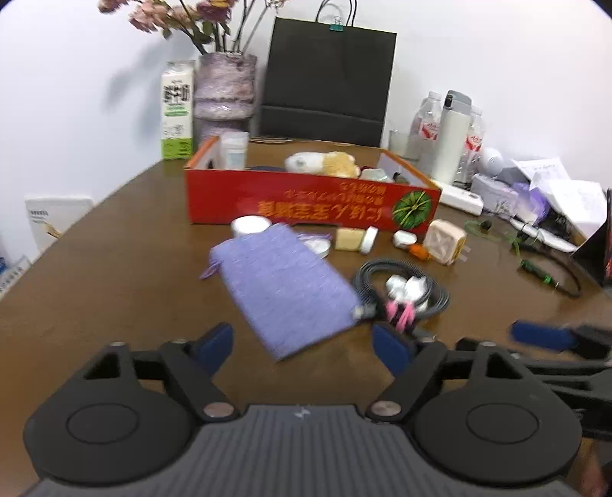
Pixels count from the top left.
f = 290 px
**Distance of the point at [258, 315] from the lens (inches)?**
8.7 inches, roughly.

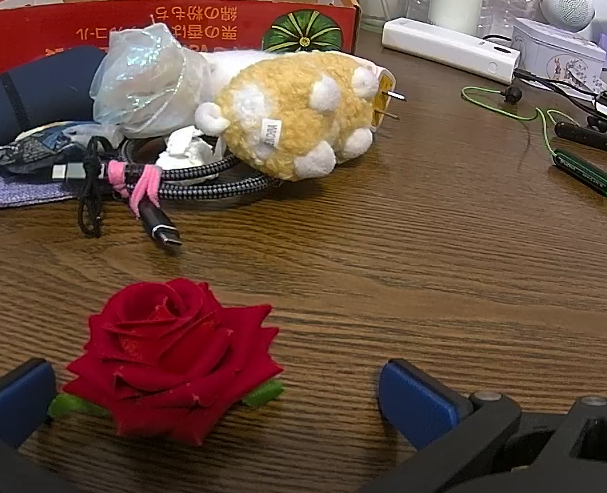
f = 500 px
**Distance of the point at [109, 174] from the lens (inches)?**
8.4 inches, roughly.

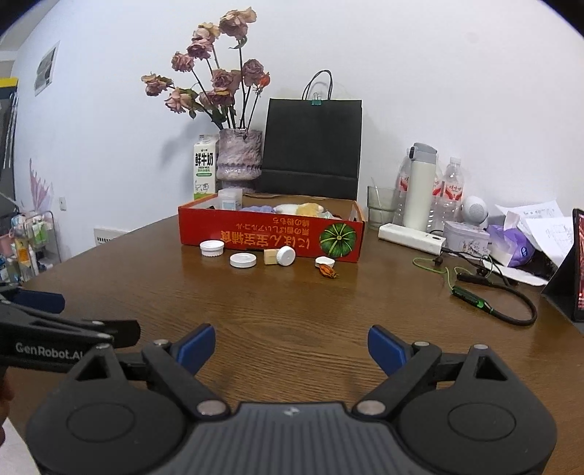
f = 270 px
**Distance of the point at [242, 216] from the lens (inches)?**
17.6 inches, roughly.

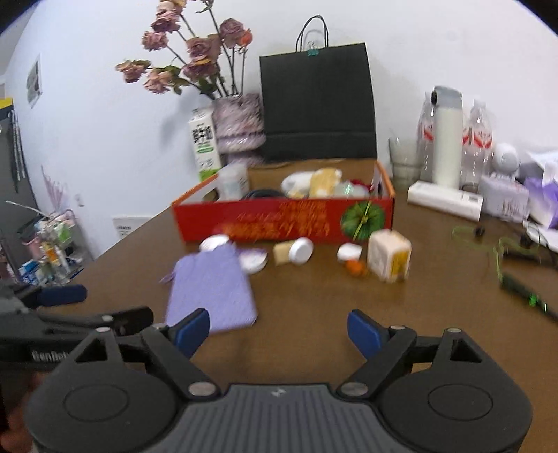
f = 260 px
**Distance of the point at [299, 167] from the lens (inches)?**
20.8 inches, roughly.

